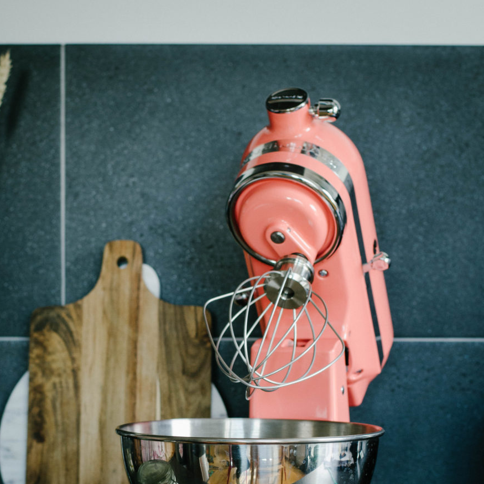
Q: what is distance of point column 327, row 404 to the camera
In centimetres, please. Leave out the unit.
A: 94.3
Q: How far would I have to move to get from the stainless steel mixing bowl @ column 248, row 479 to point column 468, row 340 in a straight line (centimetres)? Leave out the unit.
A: 44.4
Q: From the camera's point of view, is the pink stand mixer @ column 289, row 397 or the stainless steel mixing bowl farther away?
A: pink stand mixer
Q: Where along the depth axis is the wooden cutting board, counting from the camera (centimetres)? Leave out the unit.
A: 113.2
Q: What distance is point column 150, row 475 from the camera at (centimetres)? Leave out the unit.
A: 84.4
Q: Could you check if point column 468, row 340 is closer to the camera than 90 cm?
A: Nope
